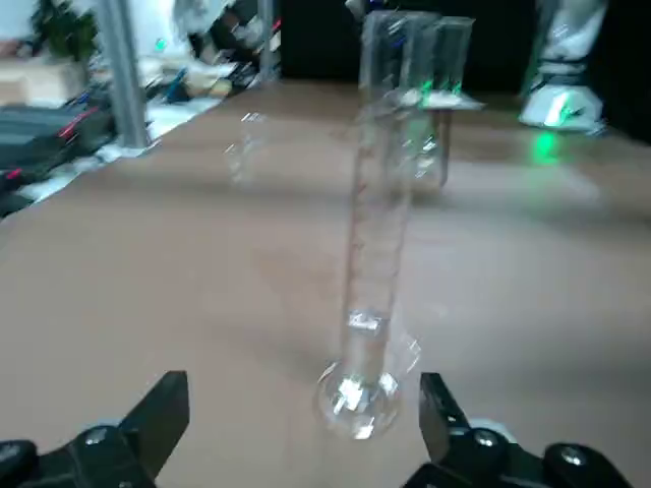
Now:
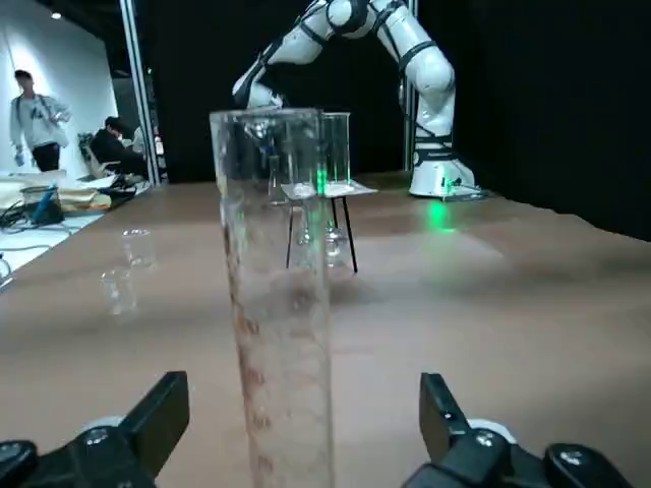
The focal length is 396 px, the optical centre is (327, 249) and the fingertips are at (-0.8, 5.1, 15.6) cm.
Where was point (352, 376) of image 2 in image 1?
[421, 263]
